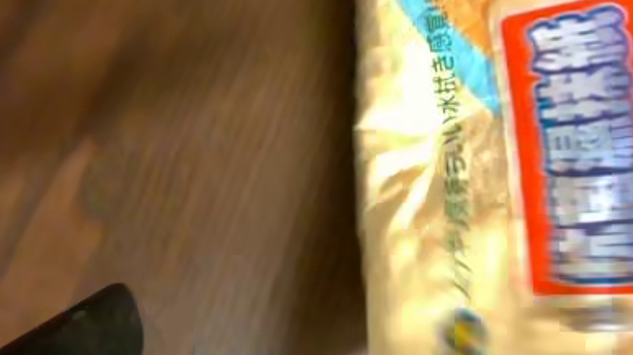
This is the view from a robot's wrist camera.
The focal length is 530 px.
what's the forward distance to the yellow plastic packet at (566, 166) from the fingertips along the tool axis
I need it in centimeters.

Still 6.0 cm.

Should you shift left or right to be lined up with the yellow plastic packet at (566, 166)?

Right, as far as I can tell.

